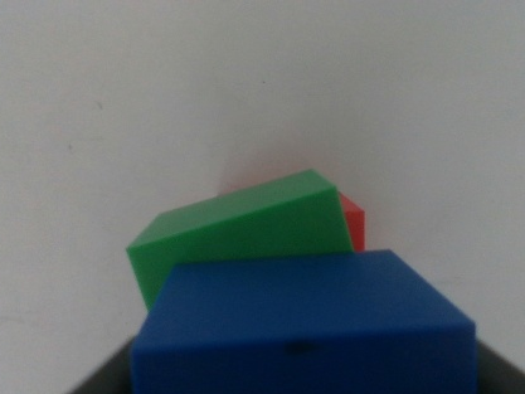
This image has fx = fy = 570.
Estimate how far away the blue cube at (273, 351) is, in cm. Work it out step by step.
True span ≈ 5.9 cm
Endpoints: (131, 351), (476, 351)
Span in the image = 476 - 131 = 345 px
Depth = focal length × true span / span in the image = 570 × 5.9 / 345 = 9.7 cm
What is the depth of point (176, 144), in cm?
21.9
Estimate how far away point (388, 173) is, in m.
0.229
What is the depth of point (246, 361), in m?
0.090
